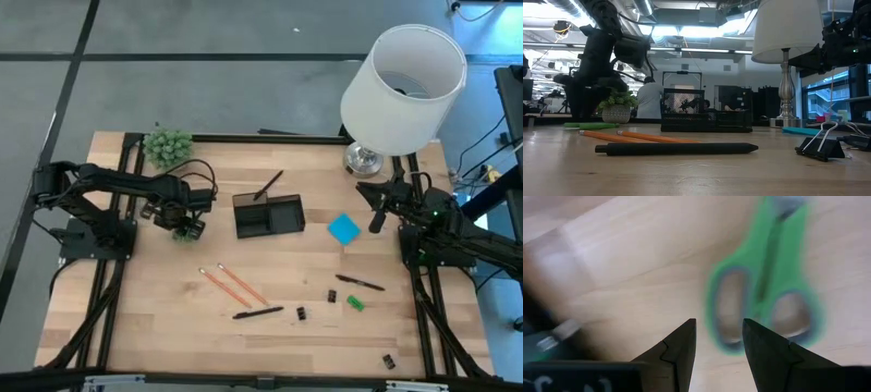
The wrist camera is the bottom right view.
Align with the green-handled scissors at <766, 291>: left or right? right
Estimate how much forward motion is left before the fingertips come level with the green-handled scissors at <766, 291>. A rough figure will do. 11 mm
